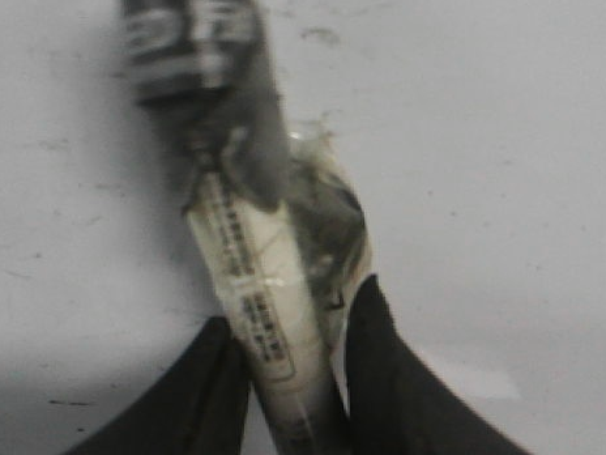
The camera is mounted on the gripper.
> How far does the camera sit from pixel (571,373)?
Roughly 135 mm
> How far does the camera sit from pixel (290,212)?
Roughly 108 mm
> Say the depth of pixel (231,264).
Roughly 105 mm
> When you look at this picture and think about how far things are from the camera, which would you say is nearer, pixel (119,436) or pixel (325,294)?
Pixel (119,436)
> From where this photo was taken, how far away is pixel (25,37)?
Roughly 113 mm
